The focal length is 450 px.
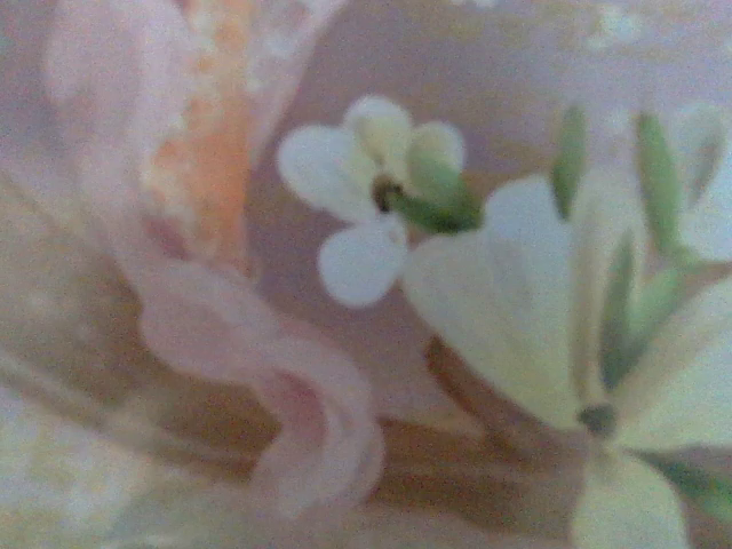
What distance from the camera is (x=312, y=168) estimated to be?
4.28 inches

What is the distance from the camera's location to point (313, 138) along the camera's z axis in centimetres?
10.9

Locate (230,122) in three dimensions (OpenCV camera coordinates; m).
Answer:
(-0.032, -0.038, 0.110)

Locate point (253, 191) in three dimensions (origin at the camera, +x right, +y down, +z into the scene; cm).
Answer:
(-2.6, -2.0, 10.9)

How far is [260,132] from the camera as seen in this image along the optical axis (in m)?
0.11

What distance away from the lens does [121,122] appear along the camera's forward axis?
11.1cm

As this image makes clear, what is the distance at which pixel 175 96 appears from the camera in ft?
0.36

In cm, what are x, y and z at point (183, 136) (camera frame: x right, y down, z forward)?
(-4.4, -3.4, 11.0)

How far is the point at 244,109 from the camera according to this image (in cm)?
11.0

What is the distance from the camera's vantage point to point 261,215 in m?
0.11

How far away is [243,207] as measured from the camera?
0.11 meters

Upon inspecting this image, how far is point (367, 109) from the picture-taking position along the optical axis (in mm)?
110
